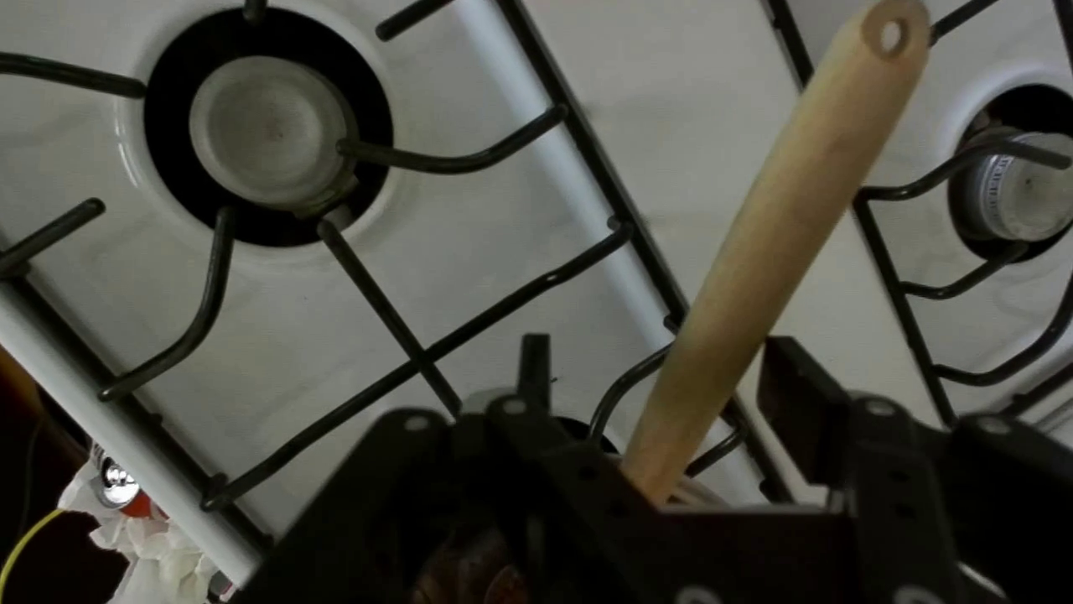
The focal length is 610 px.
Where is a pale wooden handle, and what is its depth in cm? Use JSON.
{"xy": [836, 132], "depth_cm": 12.6}
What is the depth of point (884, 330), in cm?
32.8
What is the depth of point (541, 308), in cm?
30.8
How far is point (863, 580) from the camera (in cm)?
7.3
